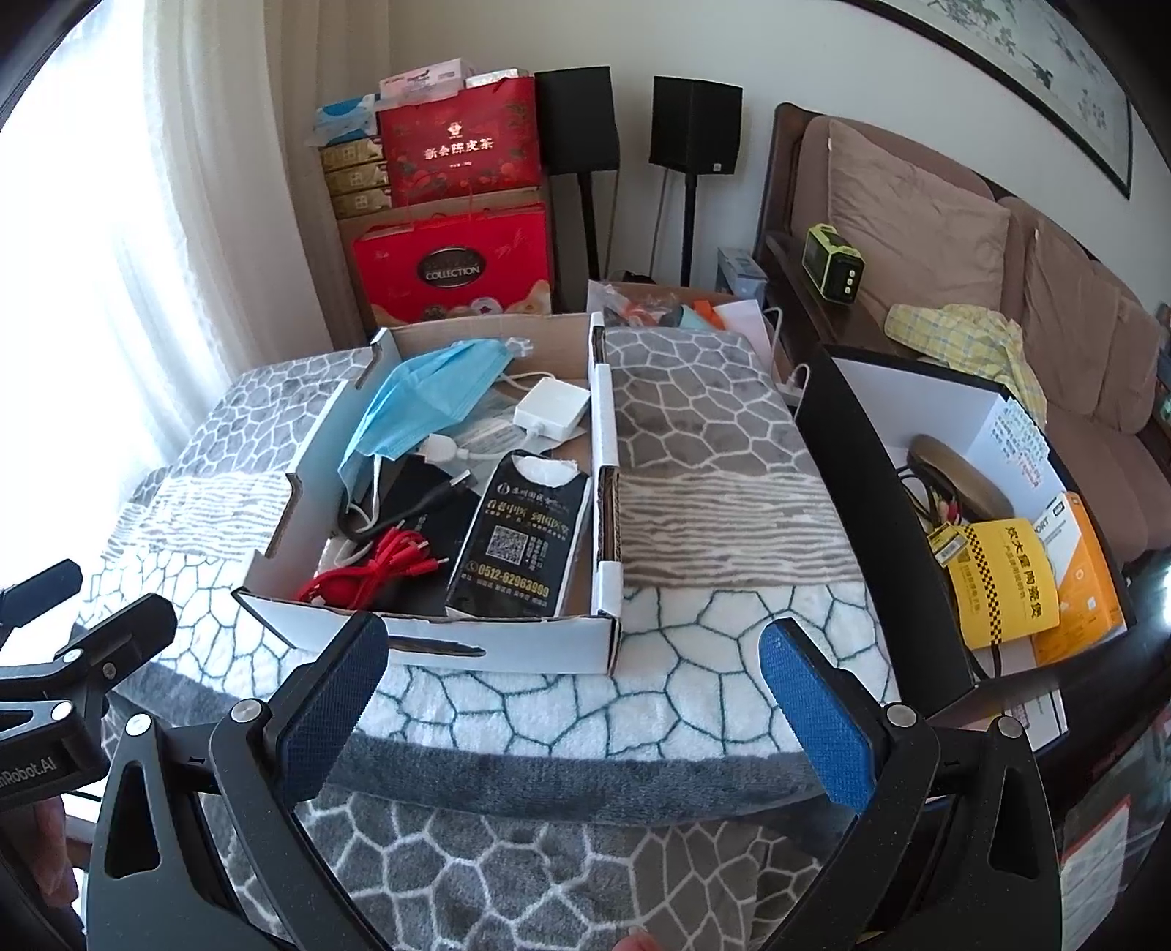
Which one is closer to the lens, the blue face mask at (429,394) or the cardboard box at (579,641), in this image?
cardboard box
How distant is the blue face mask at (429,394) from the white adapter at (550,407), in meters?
0.083
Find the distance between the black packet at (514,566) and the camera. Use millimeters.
209
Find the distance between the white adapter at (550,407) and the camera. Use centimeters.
30.5
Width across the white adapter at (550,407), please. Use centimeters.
4.4
